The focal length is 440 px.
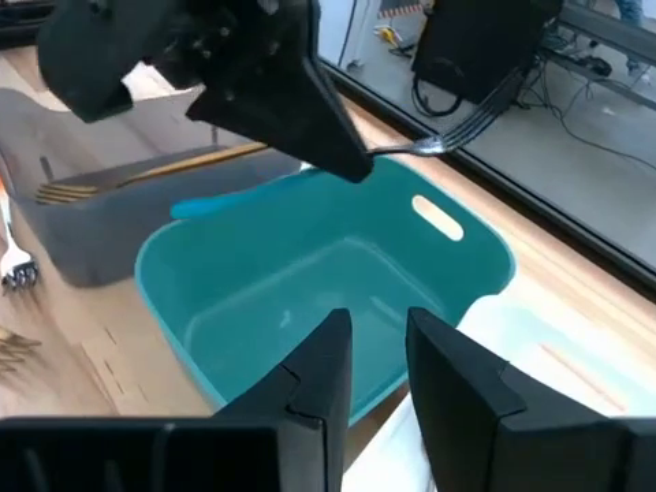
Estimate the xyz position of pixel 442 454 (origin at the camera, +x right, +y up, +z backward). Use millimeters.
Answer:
(22, -41, -85)

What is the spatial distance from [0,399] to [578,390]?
1.080 feet

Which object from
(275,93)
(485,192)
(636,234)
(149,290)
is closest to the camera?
(275,93)

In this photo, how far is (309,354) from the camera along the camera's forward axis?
0.258 feet

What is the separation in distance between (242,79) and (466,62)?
237.5 centimetres

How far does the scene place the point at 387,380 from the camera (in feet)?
0.939

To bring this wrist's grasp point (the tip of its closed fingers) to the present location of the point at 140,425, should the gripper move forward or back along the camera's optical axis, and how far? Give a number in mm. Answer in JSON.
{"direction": "back", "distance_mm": 74}

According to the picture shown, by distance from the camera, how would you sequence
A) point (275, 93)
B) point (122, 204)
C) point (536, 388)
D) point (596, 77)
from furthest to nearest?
point (596, 77), point (122, 204), point (275, 93), point (536, 388)

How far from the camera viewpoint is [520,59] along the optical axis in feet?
7.027

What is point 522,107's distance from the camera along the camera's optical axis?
8.292 feet

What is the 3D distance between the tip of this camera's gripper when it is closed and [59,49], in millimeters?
113

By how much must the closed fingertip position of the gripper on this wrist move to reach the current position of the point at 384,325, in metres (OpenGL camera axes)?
(0.027, -0.039, -0.212)

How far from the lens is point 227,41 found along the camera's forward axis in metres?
0.163

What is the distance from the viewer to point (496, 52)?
2168 mm

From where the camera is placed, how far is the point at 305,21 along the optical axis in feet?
0.576

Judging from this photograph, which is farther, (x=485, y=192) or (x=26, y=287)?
(x=485, y=192)

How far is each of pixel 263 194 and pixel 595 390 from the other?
0.757ft

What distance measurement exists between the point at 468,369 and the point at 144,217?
0.260 meters

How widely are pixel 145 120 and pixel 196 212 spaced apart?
24.6 centimetres

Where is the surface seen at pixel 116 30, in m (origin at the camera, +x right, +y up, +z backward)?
(-0.056, 0.058, -0.119)

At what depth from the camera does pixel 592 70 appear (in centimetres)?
242.1

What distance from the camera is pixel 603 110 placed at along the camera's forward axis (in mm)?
2698

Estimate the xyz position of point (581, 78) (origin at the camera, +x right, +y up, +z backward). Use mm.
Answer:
(1636, 1080, -2786)

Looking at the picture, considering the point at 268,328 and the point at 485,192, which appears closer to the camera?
the point at 268,328

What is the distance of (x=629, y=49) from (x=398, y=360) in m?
2.550

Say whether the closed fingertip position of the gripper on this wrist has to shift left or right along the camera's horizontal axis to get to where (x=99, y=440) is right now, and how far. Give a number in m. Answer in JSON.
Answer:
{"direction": "left", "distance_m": 0.032}
